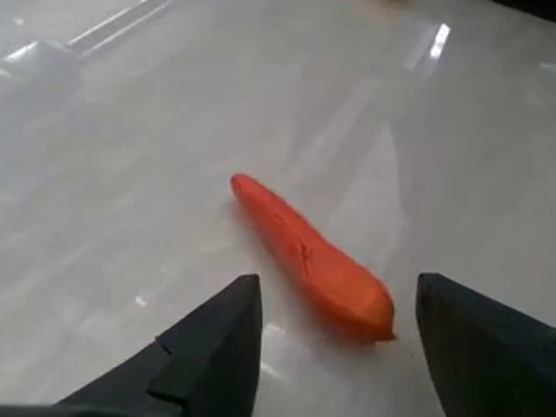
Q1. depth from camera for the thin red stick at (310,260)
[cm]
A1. 11.3cm.

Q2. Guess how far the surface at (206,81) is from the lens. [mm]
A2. 172mm.

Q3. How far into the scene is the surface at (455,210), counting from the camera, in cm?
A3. 14.5cm.

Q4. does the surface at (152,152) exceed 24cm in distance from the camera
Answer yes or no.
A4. No.

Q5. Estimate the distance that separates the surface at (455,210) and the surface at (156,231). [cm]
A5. 8.4cm.

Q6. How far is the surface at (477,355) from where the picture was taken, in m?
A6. 0.076m.

